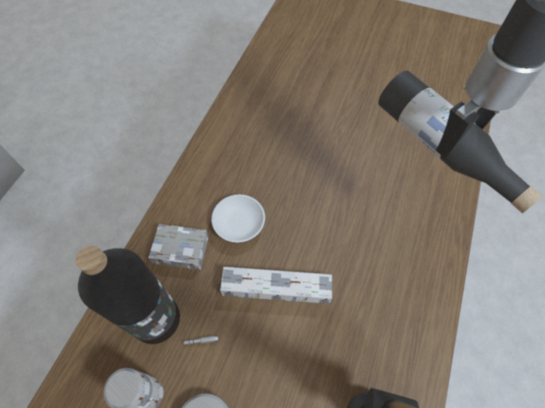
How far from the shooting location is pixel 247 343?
2.355 feet

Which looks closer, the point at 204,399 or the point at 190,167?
the point at 204,399

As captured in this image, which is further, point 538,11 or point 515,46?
point 515,46

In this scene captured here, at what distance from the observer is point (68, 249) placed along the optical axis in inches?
69.25

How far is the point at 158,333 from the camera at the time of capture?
0.667 m

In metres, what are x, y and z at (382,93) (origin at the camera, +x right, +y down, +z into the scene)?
(0.150, -0.151, 0.548)

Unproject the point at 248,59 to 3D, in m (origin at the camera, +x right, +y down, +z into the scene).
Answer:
(-0.064, -0.380, 1.056)

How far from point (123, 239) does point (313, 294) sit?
1.285 meters

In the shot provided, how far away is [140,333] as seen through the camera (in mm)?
634

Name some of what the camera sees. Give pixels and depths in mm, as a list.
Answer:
- bottle (126, 293): 509 mm
- plug (202, 340): 710 mm
- box (178, 246): 773 mm

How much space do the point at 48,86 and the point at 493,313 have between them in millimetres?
2458

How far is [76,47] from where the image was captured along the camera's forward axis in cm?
236.0

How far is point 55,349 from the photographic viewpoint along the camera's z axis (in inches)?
61.57

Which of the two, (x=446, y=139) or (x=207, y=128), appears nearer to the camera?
(x=446, y=139)

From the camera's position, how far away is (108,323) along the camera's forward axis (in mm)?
733

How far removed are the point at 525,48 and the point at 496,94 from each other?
57 mm

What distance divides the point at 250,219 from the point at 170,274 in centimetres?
19.0

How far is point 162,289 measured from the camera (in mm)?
623
